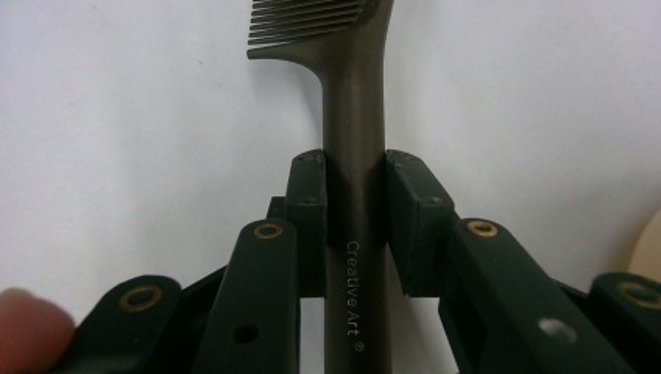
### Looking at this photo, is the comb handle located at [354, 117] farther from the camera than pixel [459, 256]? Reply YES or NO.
YES

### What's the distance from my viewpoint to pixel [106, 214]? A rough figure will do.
13 centimeters

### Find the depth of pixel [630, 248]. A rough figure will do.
12 centimeters

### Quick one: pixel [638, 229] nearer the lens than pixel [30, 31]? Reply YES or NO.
YES

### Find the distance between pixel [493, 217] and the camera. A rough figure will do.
12 centimeters

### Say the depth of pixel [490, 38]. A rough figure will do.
13 centimeters

